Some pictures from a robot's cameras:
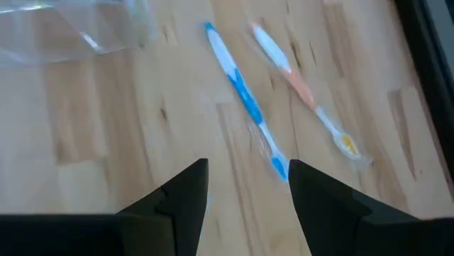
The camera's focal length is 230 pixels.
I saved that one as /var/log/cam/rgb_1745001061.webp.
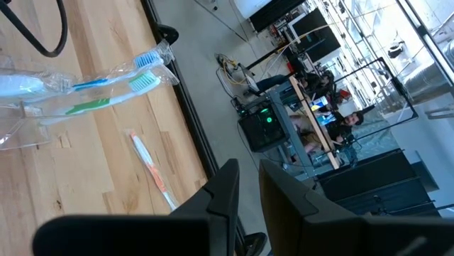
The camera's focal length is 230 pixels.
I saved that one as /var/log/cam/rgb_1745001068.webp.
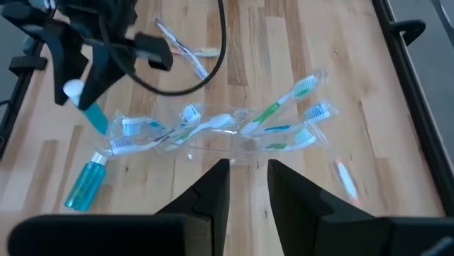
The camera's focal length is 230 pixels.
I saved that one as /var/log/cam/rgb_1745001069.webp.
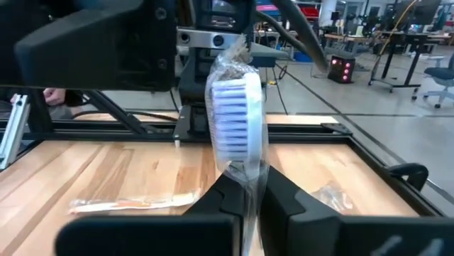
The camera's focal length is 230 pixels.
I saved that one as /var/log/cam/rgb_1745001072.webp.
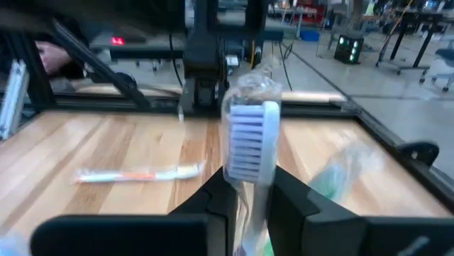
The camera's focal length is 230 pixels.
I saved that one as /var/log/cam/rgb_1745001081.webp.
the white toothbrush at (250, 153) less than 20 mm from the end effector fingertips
no
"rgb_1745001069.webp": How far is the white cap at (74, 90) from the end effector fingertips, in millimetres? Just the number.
237
